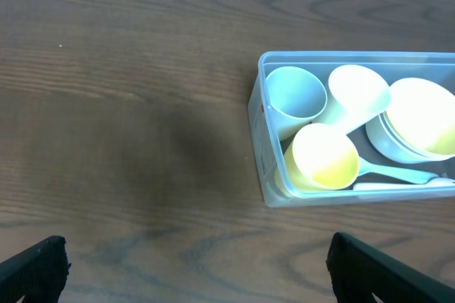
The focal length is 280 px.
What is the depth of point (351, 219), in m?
0.359
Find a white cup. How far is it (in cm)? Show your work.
Position in the image: (360, 93)
Endpoints: (328, 90), (384, 111)
Apparent size = √((384 − 328)² + (111 − 90)²) = 60 px
Actual size ≈ 7.0 cm
Distance = focal length × actual size ÷ apparent size = 280 × 7.0 ÷ 60 = 32.7 cm
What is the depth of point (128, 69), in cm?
43.0
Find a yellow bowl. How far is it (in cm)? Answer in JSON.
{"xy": [423, 110], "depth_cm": 37.8}
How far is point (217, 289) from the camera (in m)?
0.313
